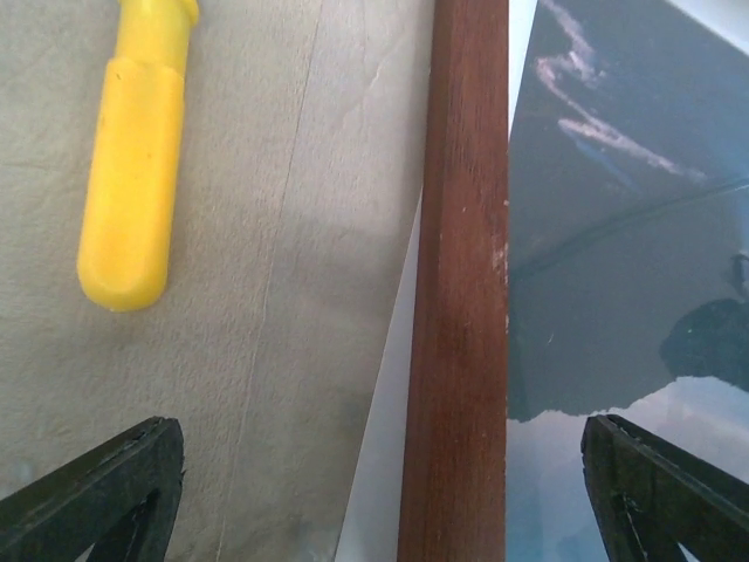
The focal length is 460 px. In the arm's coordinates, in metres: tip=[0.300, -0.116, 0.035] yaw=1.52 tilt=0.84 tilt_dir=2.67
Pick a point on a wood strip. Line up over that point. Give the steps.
Wood strip: at (453, 468)
Spot straight below the gripper: (346, 441)
Gap right in the image ≈ 0.018 m
Gap up in the image ≈ -0.006 m
Image right, in the arm's axes = (cos(yaw), sin(yaw)) = (cos(1.52), sin(1.52)) = (0.051, 0.999)
Image up, in the arm's axes = (-sin(yaw), cos(yaw)) = (-0.999, 0.051)
Move = gap right × image right + gap up × image up = 0.018 × (0.051, 0.999) + (-0.006) × (-0.999, 0.051) = (0.007, 0.018) m
New position = tip + move = (0.300, -0.116) + (0.007, 0.018) = (0.307, -0.098) m
Distance to move = √(0.007² + 0.018²) = 0.019 m
Already lined up (within 0.02 m)? 0.019 < 0.02, so yes
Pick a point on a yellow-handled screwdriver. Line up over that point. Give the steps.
Yellow-handled screwdriver: at (125, 233)
Spot straight below the gripper: (346, 441)
Gap right in the image ≈ -0.054 m
Gap up in the image ≈ 0.042 m
Image right, in the arm's axes = (cos(yaw), sin(yaw)) = (cos(1.52), sin(1.52)) = (0.051, 0.999)
Image up, in the arm's axes = (-sin(yaw), cos(yaw)) = (-0.999, 0.051)
Move = gap right × image right + gap up × image up = -0.054 × (0.051, 0.999) + 0.042 × (-0.999, 0.051) = (-0.045, -0.052) m
New position = tip + move = (0.300, -0.116) + (-0.045, -0.052) = (0.255, -0.168) m
Distance to move = √((-0.045)² + (-0.052)²) = 0.069 m
Already lined up (within 0.02 m)? 0.069 ≥ 0.02, so no
